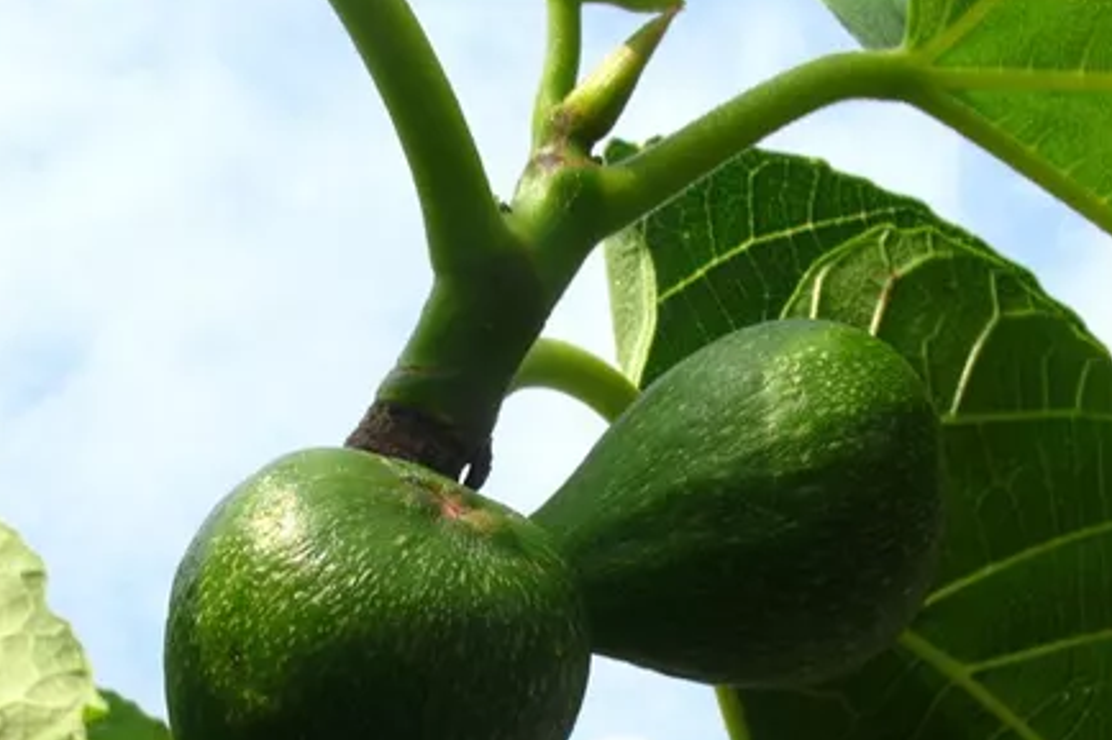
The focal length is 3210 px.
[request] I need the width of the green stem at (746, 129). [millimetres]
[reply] Approximately 6 millimetres.
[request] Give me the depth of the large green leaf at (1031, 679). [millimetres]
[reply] About 437 millimetres from the camera.
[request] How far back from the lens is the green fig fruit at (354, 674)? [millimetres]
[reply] Depth: 291 millimetres.
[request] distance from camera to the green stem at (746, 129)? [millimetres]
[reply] That's 371 millimetres.
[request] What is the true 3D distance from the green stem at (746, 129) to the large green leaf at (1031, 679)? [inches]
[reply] Looks like 4.0 inches.
